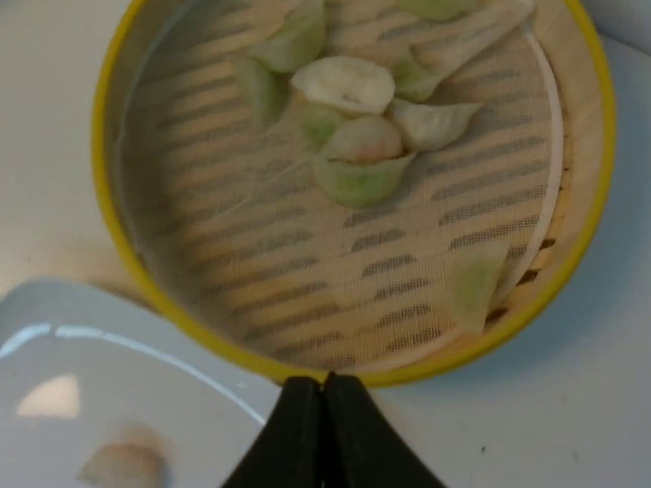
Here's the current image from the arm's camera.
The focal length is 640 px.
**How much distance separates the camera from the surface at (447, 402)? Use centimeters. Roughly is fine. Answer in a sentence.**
The depth of the surface at (447, 402) is 36 cm.

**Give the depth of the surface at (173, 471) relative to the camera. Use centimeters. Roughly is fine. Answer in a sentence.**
The camera is separated from the surface at (173, 471) by 34 cm.

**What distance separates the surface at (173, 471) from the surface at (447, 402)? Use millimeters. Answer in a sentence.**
Between the surface at (173, 471) and the surface at (447, 402), the distance is 155 mm.

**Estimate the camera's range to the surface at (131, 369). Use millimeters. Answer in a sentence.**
The estimated depth of the surface at (131, 369) from the camera is 353 mm.

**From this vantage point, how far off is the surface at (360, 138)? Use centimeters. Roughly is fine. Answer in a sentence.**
The depth of the surface at (360, 138) is 33 cm.

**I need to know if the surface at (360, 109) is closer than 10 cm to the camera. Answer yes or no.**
no

